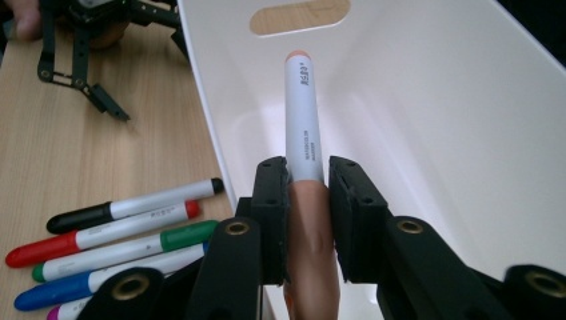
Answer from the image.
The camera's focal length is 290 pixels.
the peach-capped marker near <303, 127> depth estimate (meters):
0.11
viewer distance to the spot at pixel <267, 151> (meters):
0.28
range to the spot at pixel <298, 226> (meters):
0.09
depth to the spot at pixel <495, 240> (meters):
0.21
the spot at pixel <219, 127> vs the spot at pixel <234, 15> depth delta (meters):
0.06
